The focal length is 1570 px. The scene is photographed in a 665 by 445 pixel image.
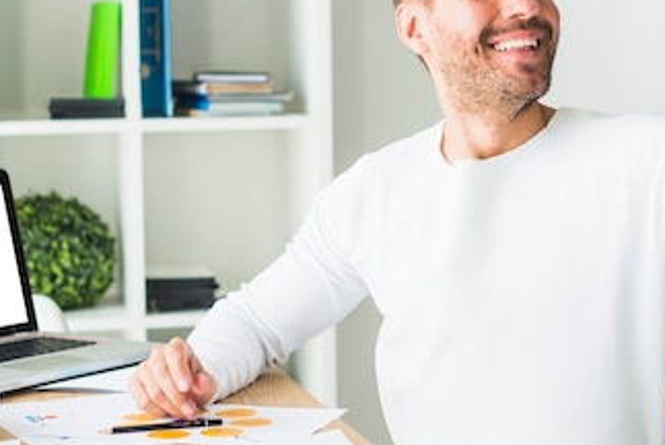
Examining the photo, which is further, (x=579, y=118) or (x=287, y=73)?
(x=287, y=73)

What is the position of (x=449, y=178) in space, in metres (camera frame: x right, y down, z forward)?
(0.15, -0.06, 2.03)

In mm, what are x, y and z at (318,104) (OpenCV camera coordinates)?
(-28, -232, 3076)

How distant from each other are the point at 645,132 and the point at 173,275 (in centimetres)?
143

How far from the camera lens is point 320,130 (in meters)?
3.08

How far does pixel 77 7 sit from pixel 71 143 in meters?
0.28

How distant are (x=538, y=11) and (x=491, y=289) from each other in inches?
15.4

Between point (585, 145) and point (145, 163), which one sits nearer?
point (585, 145)

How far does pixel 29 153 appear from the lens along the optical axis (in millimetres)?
3325

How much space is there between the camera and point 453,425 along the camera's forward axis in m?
1.97

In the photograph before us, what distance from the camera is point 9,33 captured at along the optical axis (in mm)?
3292

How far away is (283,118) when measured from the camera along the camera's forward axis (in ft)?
10.1

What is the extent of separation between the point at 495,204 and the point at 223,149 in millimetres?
1477

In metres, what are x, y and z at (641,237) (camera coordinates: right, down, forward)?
(0.39, 0.02, 1.94)

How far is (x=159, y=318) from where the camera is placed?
310 centimetres

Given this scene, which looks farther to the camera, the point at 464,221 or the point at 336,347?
the point at 336,347

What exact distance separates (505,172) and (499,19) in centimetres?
22

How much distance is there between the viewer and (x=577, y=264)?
6.35 ft

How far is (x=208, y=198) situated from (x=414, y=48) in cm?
123

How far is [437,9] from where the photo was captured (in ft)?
7.02

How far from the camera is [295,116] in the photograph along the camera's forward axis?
3079 millimetres
